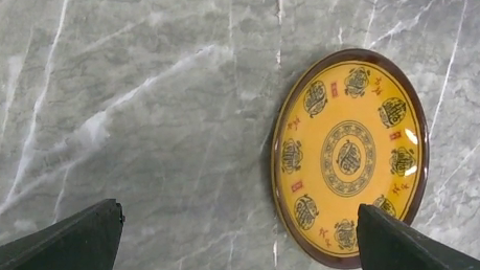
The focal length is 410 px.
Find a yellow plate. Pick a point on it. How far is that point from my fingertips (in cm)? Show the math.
Where the fingertips would meet: at (238, 211), depth ≈ 14.9 cm
Yellow plate: at (350, 143), depth ≈ 29.6 cm
Ahead = object depth - fingertip depth = 29.6 - 14.9 = 14.7 cm
Right of the fingertips ≈ 7.5 cm
Down from the fingertips ≈ -3.1 cm
Straight-line distance = sqrt(ahead^2 + right^2 + down^2) = sqrt(14.7^2 + 7.5^2 + (-3.1)^2) = 16.8 cm
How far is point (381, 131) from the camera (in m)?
0.313
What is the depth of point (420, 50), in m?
0.340
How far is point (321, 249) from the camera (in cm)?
27.6
